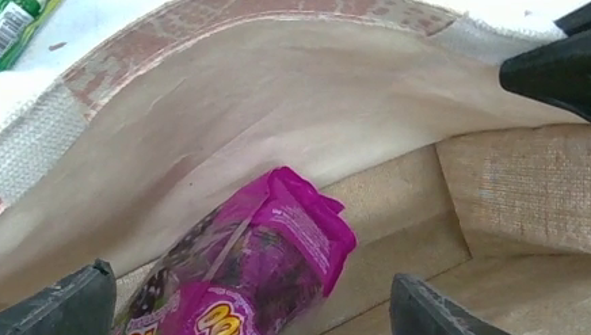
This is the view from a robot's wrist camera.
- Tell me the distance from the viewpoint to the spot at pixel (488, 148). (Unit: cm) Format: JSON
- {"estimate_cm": 33.4}
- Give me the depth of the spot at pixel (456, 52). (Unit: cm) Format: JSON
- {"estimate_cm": 22.6}
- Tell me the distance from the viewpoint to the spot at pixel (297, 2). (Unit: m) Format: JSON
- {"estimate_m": 0.207}
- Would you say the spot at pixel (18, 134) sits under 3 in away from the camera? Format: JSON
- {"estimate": false}
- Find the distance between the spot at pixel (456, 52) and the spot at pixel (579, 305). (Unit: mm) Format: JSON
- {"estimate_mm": 134}
